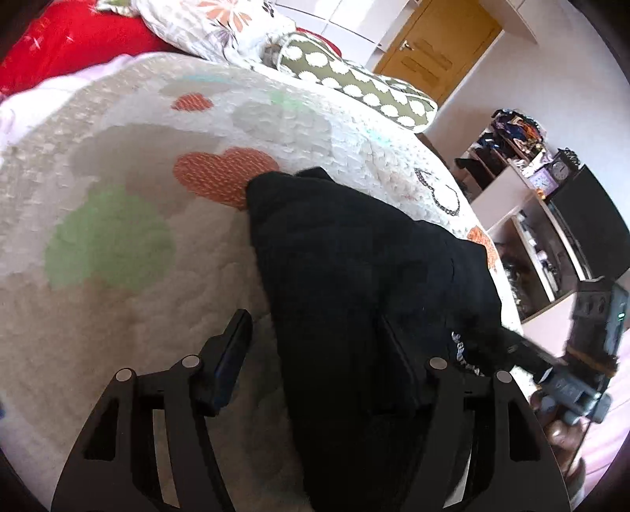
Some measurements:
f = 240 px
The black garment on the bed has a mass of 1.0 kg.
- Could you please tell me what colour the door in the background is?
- Orange-brown
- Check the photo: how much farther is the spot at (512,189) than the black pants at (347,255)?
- The spot at (512,189) sits 0.974 metres further back.
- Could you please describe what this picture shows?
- A black garment lies on a bed with a patterned quilted cover, with black gripper jaws in the foreground, another gripping device at the right, and pillows, a door and cluttered shelves in the background.
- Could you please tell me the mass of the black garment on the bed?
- The black garment has a mass of 1.0 kg.
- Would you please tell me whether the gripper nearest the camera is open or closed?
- The gripper is open.
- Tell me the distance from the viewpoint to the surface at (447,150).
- Depth: 2.248 metres.
